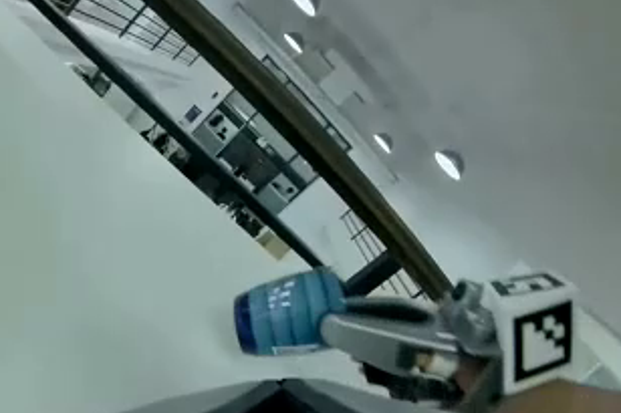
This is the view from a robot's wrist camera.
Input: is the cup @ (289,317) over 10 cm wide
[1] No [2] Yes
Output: 1
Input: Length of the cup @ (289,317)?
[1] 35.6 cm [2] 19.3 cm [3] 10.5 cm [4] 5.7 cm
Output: 3
